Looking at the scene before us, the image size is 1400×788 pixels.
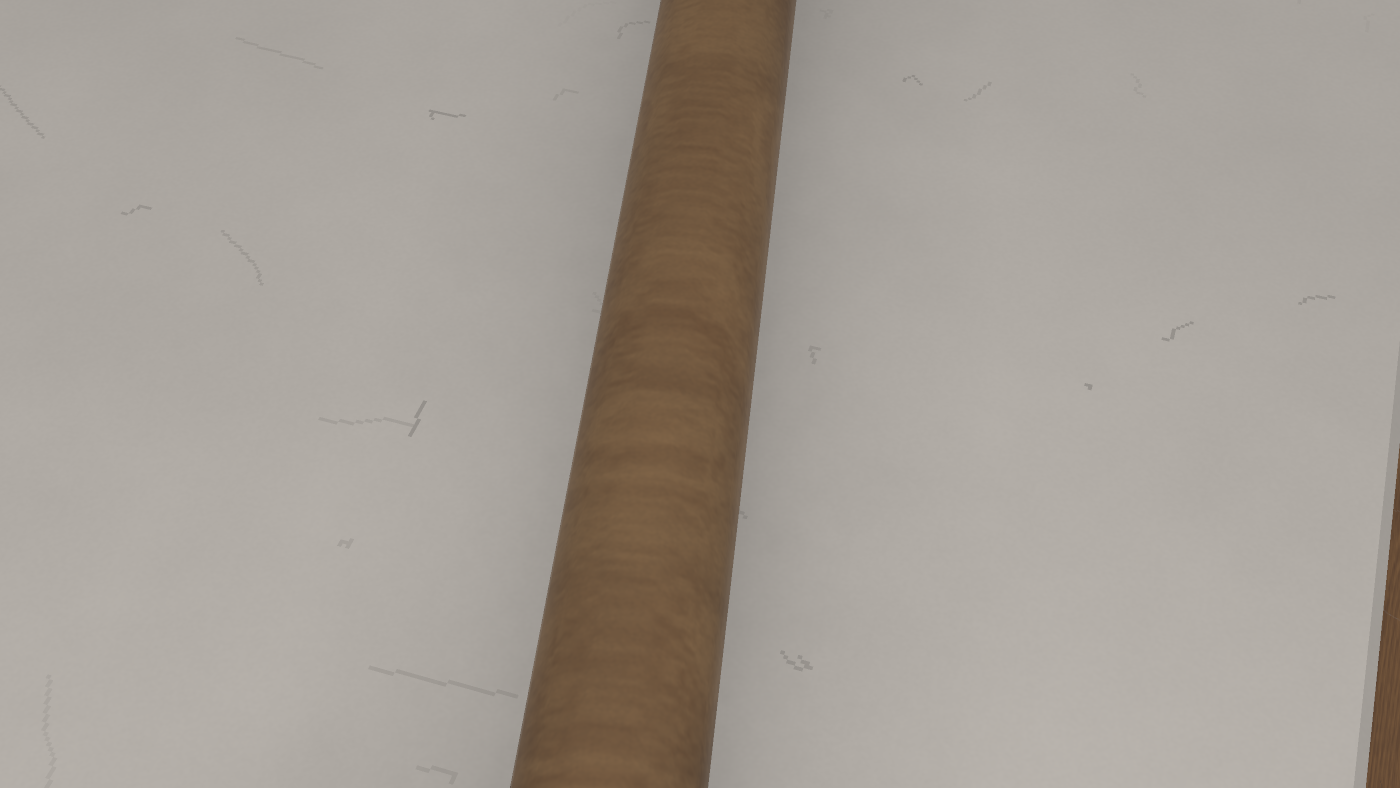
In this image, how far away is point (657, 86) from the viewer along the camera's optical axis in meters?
0.323

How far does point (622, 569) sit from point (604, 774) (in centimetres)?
3.1

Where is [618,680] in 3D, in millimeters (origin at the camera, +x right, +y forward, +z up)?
(-10, 238, -36)

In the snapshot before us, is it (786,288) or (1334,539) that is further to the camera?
(786,288)

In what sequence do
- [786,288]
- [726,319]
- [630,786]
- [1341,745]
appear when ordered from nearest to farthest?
[630,786] < [1341,745] < [726,319] < [786,288]

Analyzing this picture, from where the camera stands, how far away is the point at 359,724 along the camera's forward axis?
0.264 meters

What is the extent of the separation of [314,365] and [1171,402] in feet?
0.452

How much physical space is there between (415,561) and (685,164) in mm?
76

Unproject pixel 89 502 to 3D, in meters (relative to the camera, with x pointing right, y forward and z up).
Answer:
(-0.093, 0.289, -0.016)

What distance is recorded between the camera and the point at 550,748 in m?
0.234

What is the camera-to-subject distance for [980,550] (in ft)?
0.933

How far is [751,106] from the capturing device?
31.7cm

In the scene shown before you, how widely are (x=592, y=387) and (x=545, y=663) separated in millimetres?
49

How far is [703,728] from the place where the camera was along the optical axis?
0.242 metres

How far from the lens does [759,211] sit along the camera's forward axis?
30.5 centimetres

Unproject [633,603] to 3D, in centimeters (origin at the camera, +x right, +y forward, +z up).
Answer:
(-0.9, 24.6, -2.7)

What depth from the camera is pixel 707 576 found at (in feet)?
0.837

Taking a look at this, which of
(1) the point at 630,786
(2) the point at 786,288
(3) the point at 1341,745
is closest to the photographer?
(1) the point at 630,786

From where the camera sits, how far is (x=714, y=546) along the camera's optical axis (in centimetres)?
25.9

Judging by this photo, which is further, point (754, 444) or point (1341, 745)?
point (754, 444)

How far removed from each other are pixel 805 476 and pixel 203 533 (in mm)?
91
